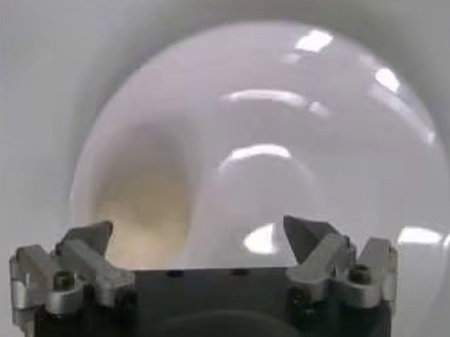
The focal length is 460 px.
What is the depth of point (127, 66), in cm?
38.4
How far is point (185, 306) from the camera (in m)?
0.150
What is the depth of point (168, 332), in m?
0.136
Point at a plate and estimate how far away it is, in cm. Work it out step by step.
Location: (296, 131)
Endpoints: (95, 126), (449, 184)
Size in pixels = √((449 − 95)² + (184 − 126)²) = 359 px
Physical size ≈ 29.6 cm
Depth = focal length × physical size ÷ size in pixels = 460 × 29.6 ÷ 359 = 37.9 cm
